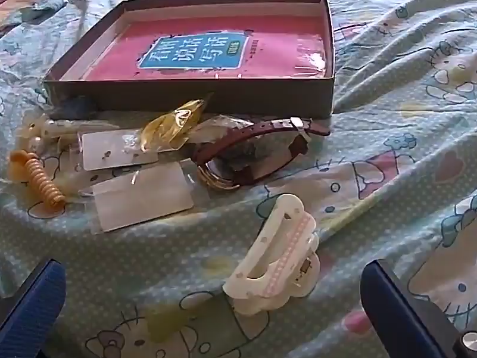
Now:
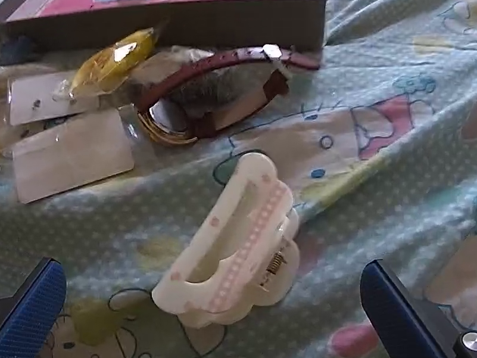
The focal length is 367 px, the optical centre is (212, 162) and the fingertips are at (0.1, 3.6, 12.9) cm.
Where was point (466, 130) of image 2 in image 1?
[438, 175]
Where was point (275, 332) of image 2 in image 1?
[304, 319]
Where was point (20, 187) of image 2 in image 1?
[102, 220]
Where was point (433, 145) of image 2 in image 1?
[412, 187]
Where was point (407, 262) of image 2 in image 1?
[394, 265]
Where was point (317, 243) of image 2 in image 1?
[331, 256]
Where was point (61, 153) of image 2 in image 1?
[135, 194]
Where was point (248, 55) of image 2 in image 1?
[280, 125]
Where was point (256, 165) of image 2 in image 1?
[290, 202]
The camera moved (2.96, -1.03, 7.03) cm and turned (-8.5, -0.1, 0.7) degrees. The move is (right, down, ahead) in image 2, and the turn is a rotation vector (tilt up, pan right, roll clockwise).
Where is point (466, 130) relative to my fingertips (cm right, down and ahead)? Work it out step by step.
Same point in image 1: (438, 175)
Lens distortion: too large to triangulate
Estimated depth ≈ 16.8 cm
Right of the camera ≈ 14.2 cm
Down from the camera ≈ -1.8 cm
From the fingertips = (right, down, depth) − fingertips = (14.2, -1.8, 16.8) − (0.1, 3.6, 12.9) = (14.1, -5.4, 3.9) cm
Would the fingertips close on that exact spot? no
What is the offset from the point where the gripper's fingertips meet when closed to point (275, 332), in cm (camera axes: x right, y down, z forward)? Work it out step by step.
Same point in image 1: (304, 319)
Lens distortion: large, but it mostly cancels out here
With the camera's turn undone = (304, 319) rotated by (8.5, 0.1, -0.7) degrees = (302, 257)
Shift in y = 257 − 332 = -75 px
Pixels from centre = 257 − 162 = 95 px
Depth = (focal length × move down − pixels from centre × move ahead) ÷ shift = (367 × (-1.03) − 95 × 7.03) ÷ (-75) = (-378.01 − 667.85) ÷ (-75) = -1045.86 ÷ (-75) = 13.9 cm
Right of the camera ≈ 2.6 cm
Down from the camera ≈ 7.0 cm
From the fingertips = (right, down, depth) − fingertips = (2.6, 7.0, 13.9) − (0.1, 3.6, 12.9) = (2.5, 3.4, 1.0) cm
Would the fingertips close on that exact spot? no
